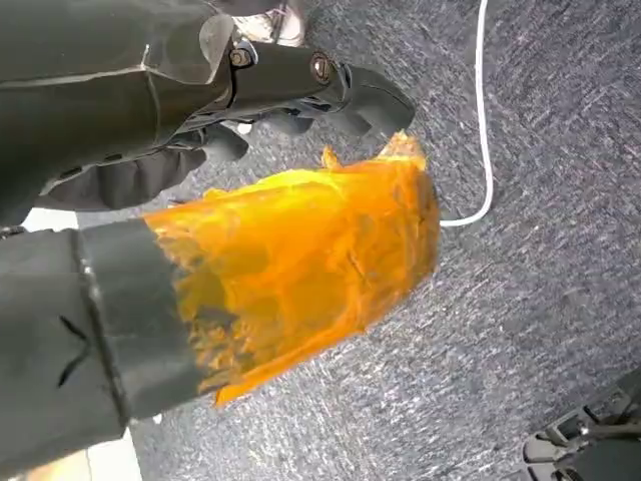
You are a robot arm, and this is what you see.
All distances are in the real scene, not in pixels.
d(the spot at pixel column 298, row 143, the spot at pixel column 439, row 36) = 0.291 meters
the spot at pixel column 466, row 389 depth from viewpoint = 0.578 meters
dist the spot at pixel column 445, row 279 to the spot at pixel column 505, row 364 = 0.131 meters
which farther the spot at pixel column 298, row 143 vs the spot at pixel column 445, row 279 = The spot at pixel column 298, row 143
the spot at pixel column 266, row 408 depth (from camera) = 0.818 meters
the spot at pixel column 553, row 373 distance from the spot at pixel column 466, row 389 = 0.113 meters
the spot at pixel column 439, row 36 camera depth = 0.619 meters
